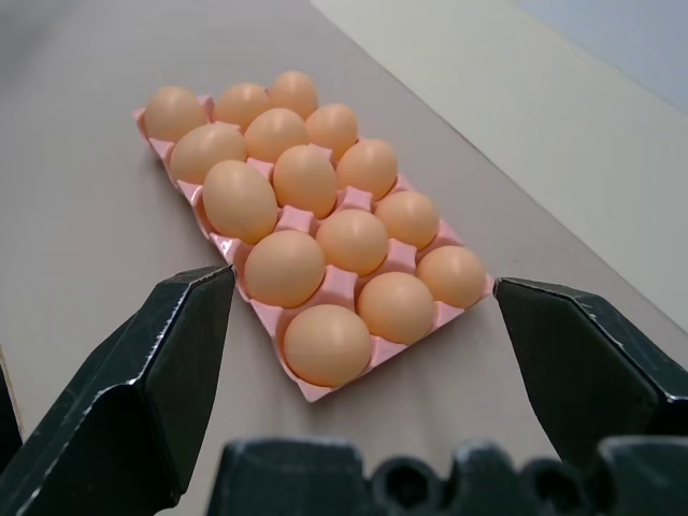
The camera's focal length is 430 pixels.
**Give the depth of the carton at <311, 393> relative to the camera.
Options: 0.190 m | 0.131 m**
0.190 m

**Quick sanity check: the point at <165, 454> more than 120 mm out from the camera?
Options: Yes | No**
No

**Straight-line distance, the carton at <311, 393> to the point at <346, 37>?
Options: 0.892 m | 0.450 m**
0.450 m

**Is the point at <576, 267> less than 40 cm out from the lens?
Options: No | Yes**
Yes

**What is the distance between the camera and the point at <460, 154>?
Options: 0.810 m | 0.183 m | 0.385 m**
0.385 m

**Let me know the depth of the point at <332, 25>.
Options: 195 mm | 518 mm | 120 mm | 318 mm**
518 mm

